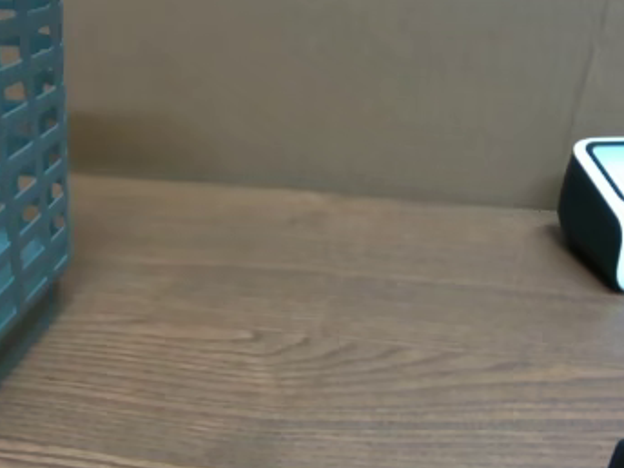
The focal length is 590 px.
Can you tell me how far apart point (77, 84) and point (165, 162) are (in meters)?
0.12

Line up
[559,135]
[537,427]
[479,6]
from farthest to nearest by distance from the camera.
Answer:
1. [559,135]
2. [479,6]
3. [537,427]

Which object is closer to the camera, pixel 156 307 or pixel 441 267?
pixel 156 307

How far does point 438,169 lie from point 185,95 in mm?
273

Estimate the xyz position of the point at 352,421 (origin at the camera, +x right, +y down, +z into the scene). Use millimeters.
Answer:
(23, 107, 331)

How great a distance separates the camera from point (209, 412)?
0.33 metres

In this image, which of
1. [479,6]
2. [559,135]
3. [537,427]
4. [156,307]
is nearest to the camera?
[537,427]

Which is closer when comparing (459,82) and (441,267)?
(441,267)

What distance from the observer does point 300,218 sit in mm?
570

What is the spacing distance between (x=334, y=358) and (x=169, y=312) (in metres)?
0.13

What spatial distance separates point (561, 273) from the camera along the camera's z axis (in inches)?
19.59

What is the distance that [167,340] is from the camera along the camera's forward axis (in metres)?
0.39

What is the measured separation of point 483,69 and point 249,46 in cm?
22.6

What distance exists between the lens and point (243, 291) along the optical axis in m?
0.45

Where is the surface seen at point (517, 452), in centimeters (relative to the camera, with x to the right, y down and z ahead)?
(11.1, 11.8, 31.6)

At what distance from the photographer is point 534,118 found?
58.0 cm

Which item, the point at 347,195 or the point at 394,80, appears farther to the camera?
the point at 347,195

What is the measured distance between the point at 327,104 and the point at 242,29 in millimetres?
110

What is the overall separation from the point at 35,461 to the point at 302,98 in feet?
1.39

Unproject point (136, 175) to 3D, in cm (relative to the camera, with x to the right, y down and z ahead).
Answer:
(-20.1, -6.7, 67.0)

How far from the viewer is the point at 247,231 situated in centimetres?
54.2

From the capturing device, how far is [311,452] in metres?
0.31

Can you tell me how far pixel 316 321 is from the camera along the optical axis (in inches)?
16.41
